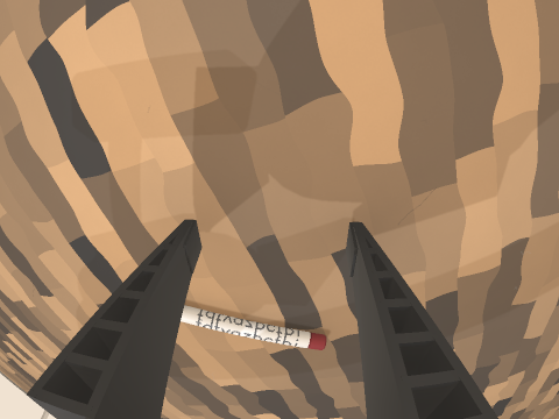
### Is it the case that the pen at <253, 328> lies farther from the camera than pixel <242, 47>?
Yes.

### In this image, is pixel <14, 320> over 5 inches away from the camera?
Yes.

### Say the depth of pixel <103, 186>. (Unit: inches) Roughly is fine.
Roughly 5 inches.

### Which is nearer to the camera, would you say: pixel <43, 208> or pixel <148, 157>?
Pixel <148, 157>.

